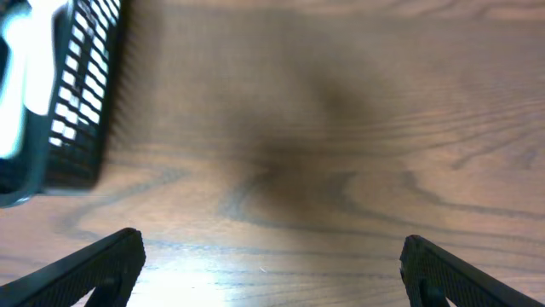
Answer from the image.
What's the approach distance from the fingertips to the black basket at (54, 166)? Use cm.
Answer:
~9.4 cm.
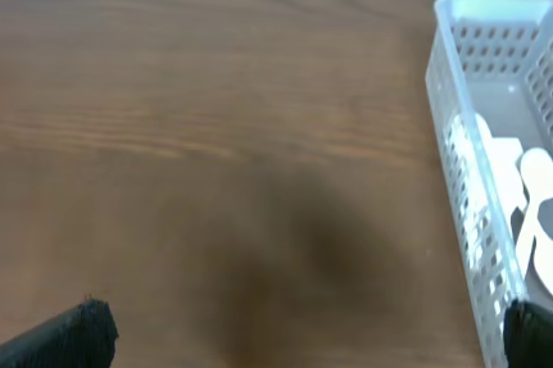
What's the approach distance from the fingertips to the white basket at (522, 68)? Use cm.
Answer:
~36.0 cm.
